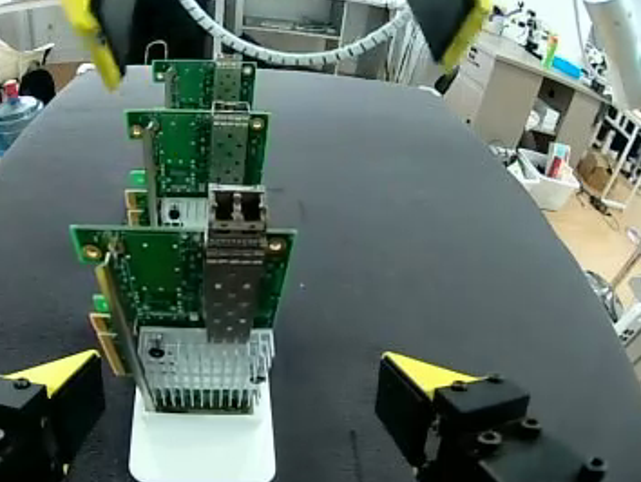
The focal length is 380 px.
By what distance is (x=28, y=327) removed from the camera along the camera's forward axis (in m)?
0.202

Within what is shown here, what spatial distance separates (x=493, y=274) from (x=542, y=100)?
233.4cm

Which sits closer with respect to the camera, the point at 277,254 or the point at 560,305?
the point at 277,254

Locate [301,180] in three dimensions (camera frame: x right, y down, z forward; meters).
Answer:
(-0.019, -0.063, 0.394)

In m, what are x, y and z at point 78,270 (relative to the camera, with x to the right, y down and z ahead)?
(-0.183, 0.026, 0.249)

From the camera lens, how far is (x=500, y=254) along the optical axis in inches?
14.82

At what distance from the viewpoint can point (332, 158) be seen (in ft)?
1.442

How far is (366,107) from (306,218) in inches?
12.39

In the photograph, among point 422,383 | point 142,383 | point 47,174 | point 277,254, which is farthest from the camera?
point 47,174

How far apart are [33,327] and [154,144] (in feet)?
0.550

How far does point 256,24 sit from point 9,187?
2543mm

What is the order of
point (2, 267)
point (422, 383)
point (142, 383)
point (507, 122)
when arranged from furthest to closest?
1. point (507, 122)
2. point (2, 267)
3. point (142, 383)
4. point (422, 383)

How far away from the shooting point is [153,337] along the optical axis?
0.408 feet

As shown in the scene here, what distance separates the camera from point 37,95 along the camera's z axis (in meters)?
1.508

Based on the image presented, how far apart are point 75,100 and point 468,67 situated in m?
1.960

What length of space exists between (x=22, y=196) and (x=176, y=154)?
0.256 meters

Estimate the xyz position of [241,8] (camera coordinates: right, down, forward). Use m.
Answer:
(-0.470, -1.587, 2.214)

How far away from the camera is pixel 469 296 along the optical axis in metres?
0.321

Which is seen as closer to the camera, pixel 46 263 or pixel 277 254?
pixel 277 254

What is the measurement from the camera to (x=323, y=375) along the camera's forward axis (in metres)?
0.239

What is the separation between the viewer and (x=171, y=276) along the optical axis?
11.2 cm

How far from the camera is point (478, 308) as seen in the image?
0.313 meters

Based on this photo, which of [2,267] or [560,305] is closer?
[2,267]
